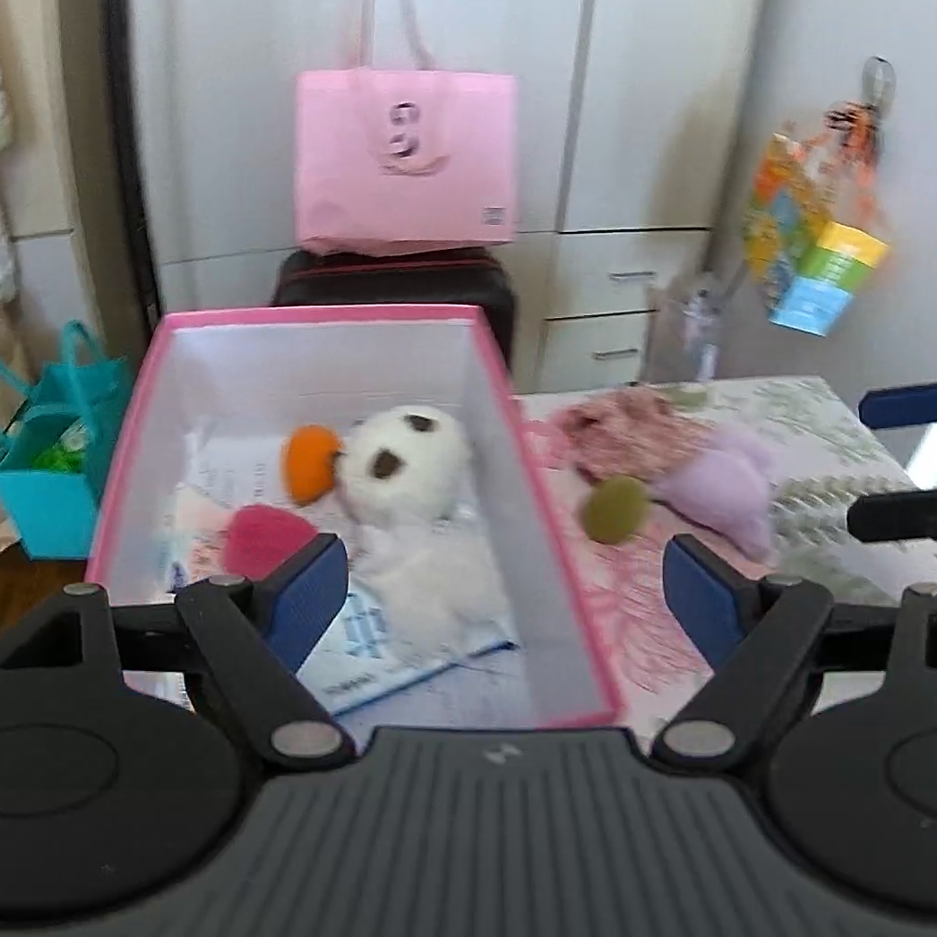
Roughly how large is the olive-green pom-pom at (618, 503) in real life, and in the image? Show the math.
Actual size: about 4.9 cm
Edges: (594, 541), (635, 478)
Size in pixels = sqrt((635 - 594)^2 + (541 - 478)^2) = 75 px
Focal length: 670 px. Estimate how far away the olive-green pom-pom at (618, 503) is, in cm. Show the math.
Depth = focal length * actual size / size in pixels = 670 * 4.9 / 75 = 43.8 cm
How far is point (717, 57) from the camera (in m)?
1.062
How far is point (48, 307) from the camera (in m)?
1.054
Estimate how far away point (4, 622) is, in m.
0.913
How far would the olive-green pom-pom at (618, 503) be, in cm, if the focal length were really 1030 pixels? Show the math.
Depth = focal length * actual size / size in pixels = 1030 * 4.9 / 75 = 67.3 cm
